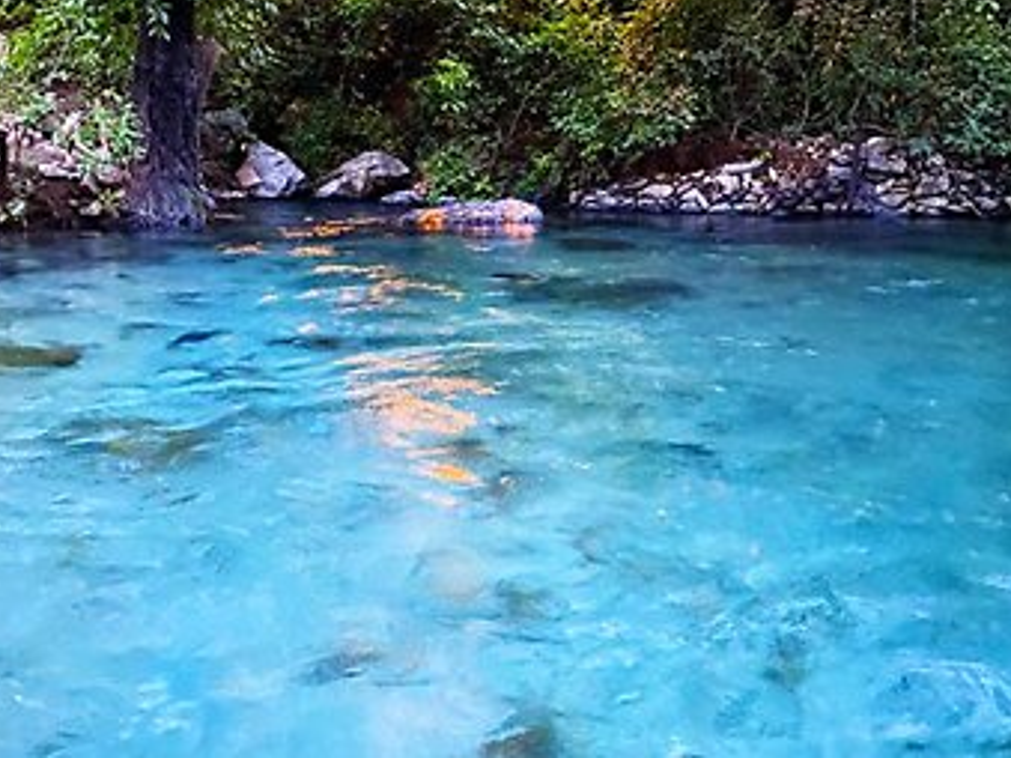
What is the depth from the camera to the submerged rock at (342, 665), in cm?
267.8
